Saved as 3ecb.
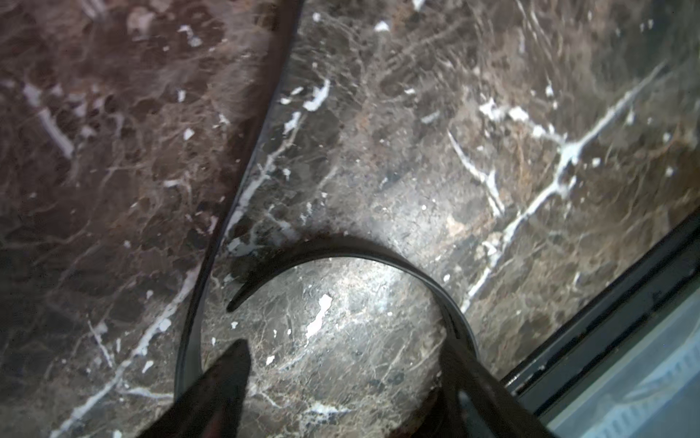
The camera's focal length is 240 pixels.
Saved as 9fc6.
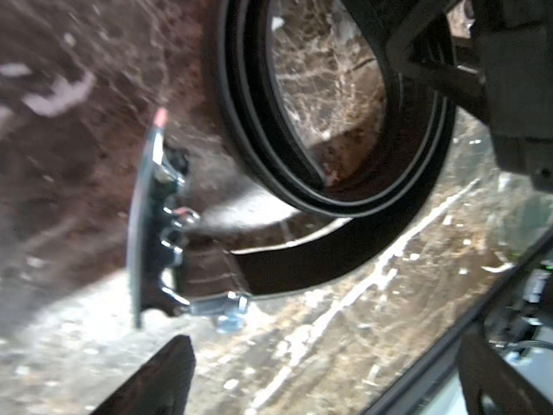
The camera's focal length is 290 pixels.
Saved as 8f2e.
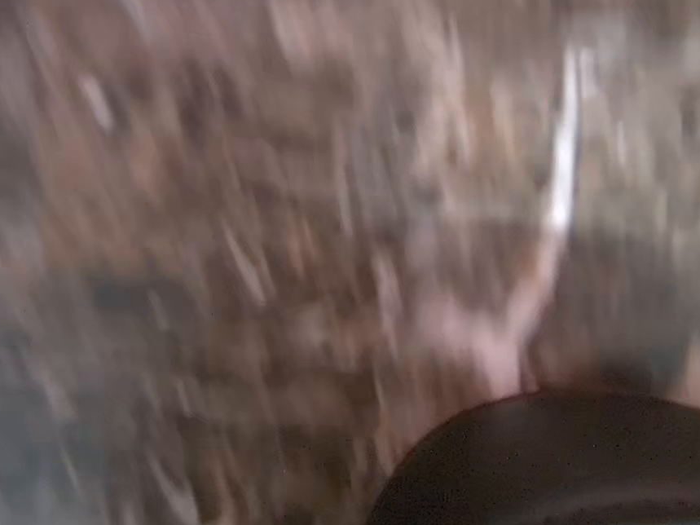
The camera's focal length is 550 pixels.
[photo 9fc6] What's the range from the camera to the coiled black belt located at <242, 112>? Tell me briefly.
Roughly 4.2 inches from the viewpoint.

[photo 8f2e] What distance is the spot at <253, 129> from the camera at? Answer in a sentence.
It's roughly 3.2 inches from the lens.

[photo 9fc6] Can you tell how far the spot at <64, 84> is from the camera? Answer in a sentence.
I'd say 4.4 inches.

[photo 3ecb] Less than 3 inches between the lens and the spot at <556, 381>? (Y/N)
N

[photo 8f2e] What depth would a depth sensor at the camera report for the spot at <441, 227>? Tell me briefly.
Roughly 3.4 inches from the viewpoint.

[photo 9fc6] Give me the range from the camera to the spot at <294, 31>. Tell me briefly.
About 5.3 inches from the camera.

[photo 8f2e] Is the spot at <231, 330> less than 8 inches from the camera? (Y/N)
Y

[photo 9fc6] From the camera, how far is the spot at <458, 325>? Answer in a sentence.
It's about 10.3 inches away.

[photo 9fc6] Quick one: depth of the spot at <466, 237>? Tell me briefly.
Depth: 9.3 inches.

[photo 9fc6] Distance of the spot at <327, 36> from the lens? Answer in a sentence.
The depth is 5.6 inches.

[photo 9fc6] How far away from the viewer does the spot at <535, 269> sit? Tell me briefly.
11.2 inches or so.

